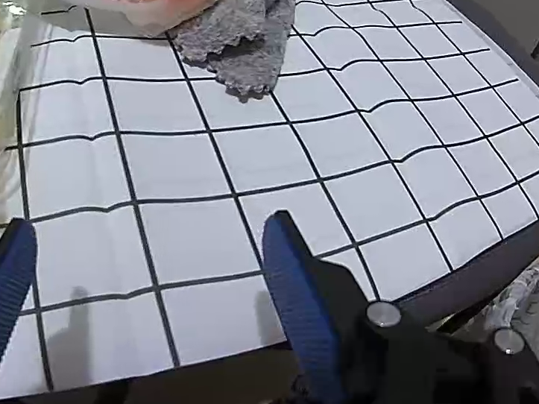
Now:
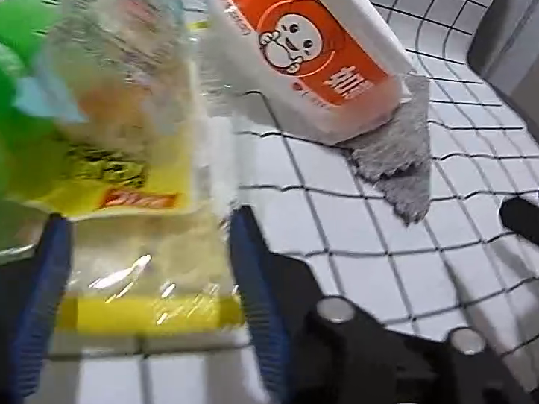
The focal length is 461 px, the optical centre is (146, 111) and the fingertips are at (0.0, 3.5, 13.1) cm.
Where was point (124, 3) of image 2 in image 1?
out of view
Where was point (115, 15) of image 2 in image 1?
out of view
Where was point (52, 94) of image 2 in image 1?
out of view
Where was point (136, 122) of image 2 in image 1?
out of view
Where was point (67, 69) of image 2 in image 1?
out of view
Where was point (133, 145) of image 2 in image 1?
out of view
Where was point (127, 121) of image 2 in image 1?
out of view
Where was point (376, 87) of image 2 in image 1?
out of view
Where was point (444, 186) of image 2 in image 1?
[310, 60]
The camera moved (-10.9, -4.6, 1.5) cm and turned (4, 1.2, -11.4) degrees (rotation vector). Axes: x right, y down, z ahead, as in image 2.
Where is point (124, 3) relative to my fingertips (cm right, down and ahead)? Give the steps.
In image 1: out of view, so can't triangulate
Estimated depth ~ 21.5 cm
Right of the camera ~ -1.0 cm
Down from the camera ~ -5.2 cm
From the fingertips = (right, down, depth) - fingertips = (-1.0, -5.2, 21.5) - (0.0, 3.5, 13.1) = (-1.0, -8.7, 8.4) cm
Would the fingertips close on that exact spot? no
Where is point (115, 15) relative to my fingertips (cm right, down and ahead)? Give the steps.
In image 1: out of view, so can't triangulate
Estimated depth ~ 20.6 cm
Right of the camera = (x - centre x) * depth / focal length = (115 - 146) * 20.6 / 461 = -1.4 cm
Down from the camera = (y - centre y) * depth / focal length = (15 - 111) * 20.6 / 461 = -4.3 cm
From the fingertips = (right, down, depth) - fingertips = (-1.4, -4.3, 20.6) - (0.0, 3.5, 13.1) = (-1.4, -7.8, 7.5) cm
Would the fingertips close on that exact spot? no
